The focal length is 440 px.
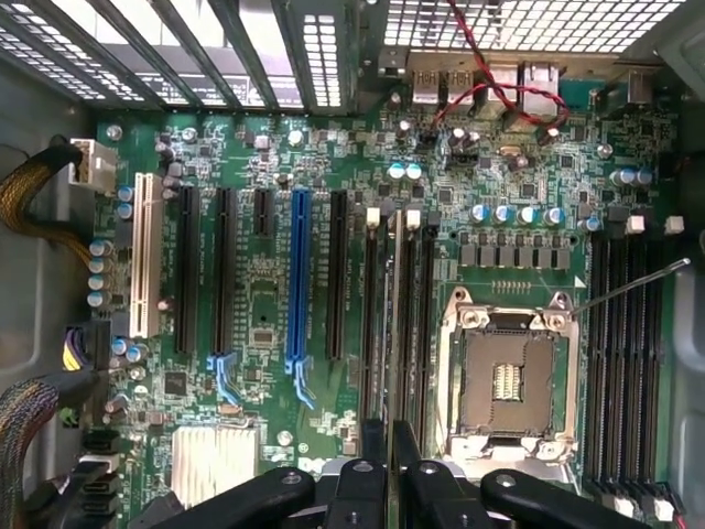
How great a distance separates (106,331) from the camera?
23.3 cm

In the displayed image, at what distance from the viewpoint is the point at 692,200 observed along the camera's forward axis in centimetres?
22.8

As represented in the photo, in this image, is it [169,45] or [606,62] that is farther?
[606,62]

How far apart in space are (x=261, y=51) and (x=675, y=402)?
274 mm

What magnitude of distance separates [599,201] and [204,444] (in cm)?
25.3

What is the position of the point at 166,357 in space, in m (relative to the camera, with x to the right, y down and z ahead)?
(-0.102, 0.049, 0.239)

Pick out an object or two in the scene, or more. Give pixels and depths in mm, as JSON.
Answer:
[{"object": "ram", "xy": [389, 330], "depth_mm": 236}, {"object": "open processor socket", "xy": [507, 374], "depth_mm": 238}]

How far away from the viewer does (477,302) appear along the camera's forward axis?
239 mm

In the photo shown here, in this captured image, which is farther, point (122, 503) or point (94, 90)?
point (122, 503)

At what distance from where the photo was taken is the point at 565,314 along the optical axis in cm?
23.5

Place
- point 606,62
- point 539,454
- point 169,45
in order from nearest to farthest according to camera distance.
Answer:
point 169,45 → point 606,62 → point 539,454

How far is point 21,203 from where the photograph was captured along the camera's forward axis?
17.3cm

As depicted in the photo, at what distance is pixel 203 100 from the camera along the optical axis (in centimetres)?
22.6

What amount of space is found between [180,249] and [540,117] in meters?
0.197

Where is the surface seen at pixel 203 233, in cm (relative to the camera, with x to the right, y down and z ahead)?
(-8.2, -2.0, 23.9)

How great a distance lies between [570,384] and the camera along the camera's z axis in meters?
0.238

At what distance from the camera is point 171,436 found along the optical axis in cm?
24.0

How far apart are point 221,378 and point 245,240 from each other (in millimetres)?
75
